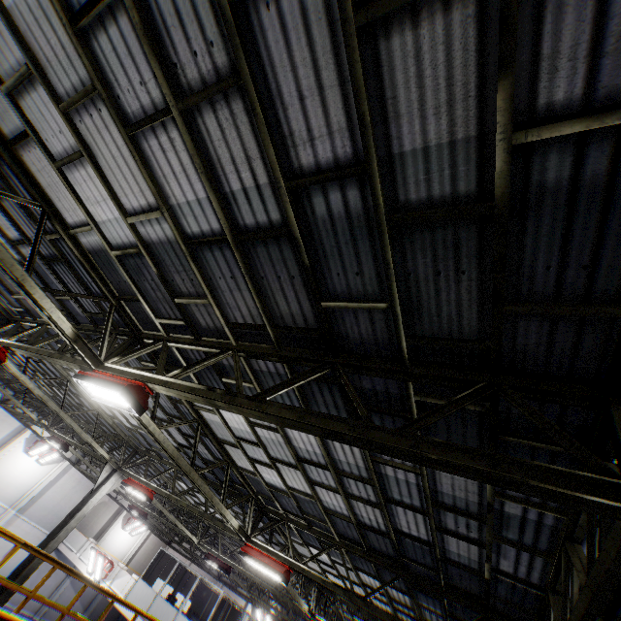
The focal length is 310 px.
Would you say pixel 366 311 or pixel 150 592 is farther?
pixel 150 592

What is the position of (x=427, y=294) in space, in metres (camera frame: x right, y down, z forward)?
(1.19, -0.16, 3.17)

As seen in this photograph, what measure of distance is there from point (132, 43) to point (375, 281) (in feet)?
10.9

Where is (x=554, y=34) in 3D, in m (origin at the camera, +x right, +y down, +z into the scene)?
(1.42, -1.61, 1.81)

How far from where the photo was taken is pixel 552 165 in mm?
2154

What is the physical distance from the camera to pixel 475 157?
91.4 inches

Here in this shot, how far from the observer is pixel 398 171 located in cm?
261

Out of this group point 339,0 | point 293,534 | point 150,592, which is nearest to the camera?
point 339,0

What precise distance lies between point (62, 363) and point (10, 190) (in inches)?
138

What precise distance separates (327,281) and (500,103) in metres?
2.18

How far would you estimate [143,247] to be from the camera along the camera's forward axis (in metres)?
4.79

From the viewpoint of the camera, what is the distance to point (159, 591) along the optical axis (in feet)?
62.4

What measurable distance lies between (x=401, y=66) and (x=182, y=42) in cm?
199

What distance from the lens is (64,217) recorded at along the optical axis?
17.9 ft

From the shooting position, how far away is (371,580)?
33.9ft

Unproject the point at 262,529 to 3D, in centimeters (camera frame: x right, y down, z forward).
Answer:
(-155, 704, 999)

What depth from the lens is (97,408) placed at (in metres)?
13.0

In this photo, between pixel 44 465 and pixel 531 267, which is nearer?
pixel 531 267

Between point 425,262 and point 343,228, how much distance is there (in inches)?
34.1

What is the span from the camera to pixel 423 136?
2389mm

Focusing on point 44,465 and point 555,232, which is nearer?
point 555,232

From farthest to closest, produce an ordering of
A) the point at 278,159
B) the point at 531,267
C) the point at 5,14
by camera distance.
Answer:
the point at 5,14 > the point at 278,159 > the point at 531,267

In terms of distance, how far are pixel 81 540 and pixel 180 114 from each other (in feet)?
106
